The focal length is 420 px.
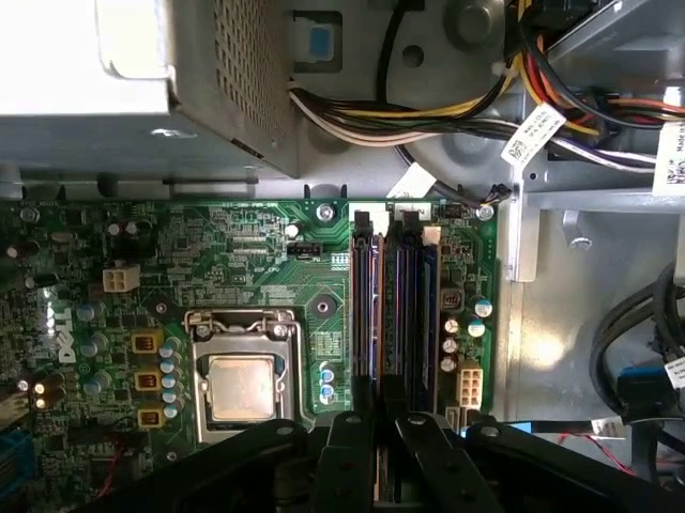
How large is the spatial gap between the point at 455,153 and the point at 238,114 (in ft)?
0.469

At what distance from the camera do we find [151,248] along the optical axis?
19.1 cm

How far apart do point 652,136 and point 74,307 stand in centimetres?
27.9

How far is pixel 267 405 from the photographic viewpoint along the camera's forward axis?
0.653ft

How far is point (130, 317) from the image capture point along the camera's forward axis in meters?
0.195

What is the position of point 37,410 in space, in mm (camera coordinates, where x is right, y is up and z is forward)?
(-147, -72, 201)

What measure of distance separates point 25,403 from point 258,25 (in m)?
0.206

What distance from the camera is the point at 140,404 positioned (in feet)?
0.659

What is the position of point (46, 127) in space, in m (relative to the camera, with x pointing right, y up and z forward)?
(-0.040, 0.018, 0.056)

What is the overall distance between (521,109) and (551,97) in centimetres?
3.5

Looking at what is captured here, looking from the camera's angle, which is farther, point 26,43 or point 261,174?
point 261,174

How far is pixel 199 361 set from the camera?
195 mm

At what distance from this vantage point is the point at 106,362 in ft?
0.651

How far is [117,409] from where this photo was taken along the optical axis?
202 millimetres

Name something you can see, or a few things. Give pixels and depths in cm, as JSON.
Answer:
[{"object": "green motherboard", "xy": [258, 246], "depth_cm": 19.2}, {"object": "grey metal box", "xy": [162, 64], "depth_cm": 4.6}, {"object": "square shiny processor socket", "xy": [241, 378], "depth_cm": 19.6}]

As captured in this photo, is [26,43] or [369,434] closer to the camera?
[26,43]

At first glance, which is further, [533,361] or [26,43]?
[533,361]

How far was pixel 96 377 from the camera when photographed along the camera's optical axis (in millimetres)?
197
